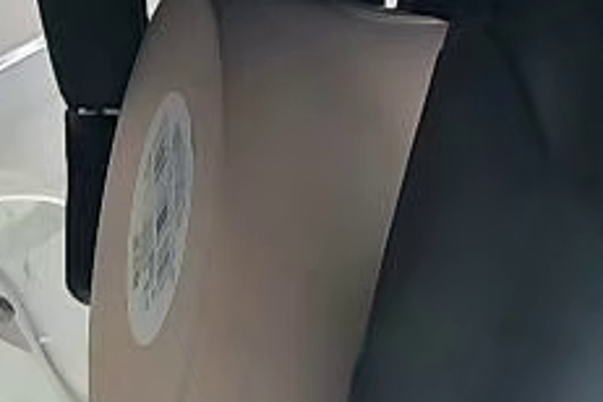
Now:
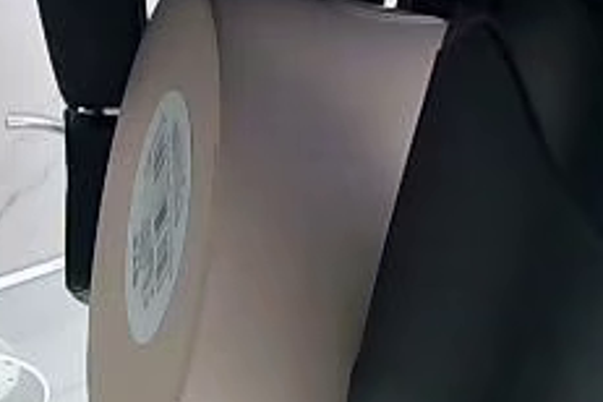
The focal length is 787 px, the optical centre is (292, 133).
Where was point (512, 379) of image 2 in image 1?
on the gripper
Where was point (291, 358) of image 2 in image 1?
moved
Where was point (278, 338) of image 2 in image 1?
moved
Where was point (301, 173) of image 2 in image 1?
moved
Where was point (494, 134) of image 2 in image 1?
on the gripper
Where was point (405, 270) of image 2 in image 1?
on the gripper
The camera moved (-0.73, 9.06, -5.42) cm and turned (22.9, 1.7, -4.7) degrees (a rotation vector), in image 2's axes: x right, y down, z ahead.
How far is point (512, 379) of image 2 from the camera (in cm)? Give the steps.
Match in image 1: it moves with the camera, so can't triangulate
Depth by eye: about 6.2 cm
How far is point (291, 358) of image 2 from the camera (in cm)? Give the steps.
Match in image 1: it moved, so can't triangulate
Depth by eye: about 8.3 cm
